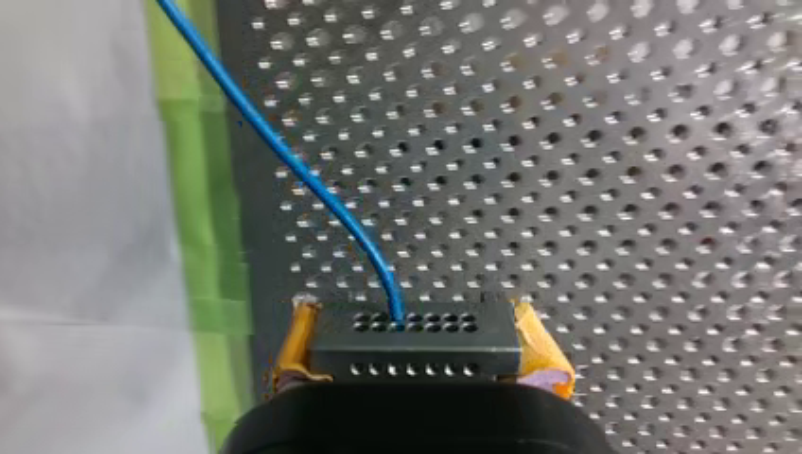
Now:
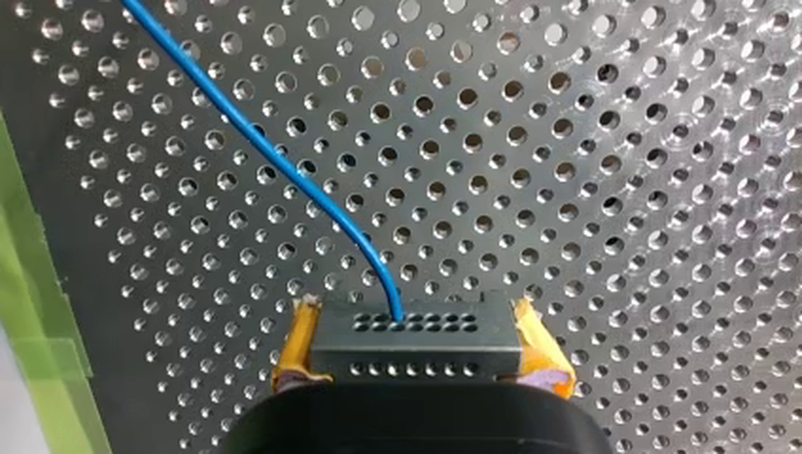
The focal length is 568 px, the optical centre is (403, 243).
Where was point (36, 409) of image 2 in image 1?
[198, 358]
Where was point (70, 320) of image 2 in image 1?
[244, 286]
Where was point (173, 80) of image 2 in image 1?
[371, 95]
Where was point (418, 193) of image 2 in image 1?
[571, 213]
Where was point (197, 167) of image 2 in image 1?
[378, 170]
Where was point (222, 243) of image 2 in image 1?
[386, 236]
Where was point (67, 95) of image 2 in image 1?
[278, 98]
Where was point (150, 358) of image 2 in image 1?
hidden
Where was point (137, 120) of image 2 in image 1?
[334, 125]
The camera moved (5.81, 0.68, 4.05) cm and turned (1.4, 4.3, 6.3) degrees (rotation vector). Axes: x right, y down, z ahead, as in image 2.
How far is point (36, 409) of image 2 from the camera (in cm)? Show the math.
Same point in image 1: (198, 358)
Lens distortion: small
Corrected for the turn = (198, 358) rotated by (-1.4, -4.3, -6.3) degrees = (162, 401)
Parallax in x = 162 - 36 = 126 px
Pixels from centre = 162 - 403 = -241 px
Depth = (focal length * move right - pixels from centre * move ahead) / parallax = (568 * 5.81 - (-241) * 4.05) / 126 = (3300.08 - (-976.05)) / 126 = 4276.13 / 126 = 33.9 cm
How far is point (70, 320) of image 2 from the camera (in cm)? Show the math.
Same point in image 1: (244, 286)
Lens distortion: small
Corrected for the turn = (244, 286) rotated by (-1.4, -4.3, -6.3) degrees = (203, 321)
Parallax in x = 203 - 70 = 133 px
Pixels from centre = 203 - 403 = -200 px
Depth = (focal length * move right - pixels from centre * move ahead) / parallax = (568 * 5.81 - (-200) * 4.05) / 133 = (3300.08 - (-810)) / 133 = 4110.08 / 133 = 30.9 cm
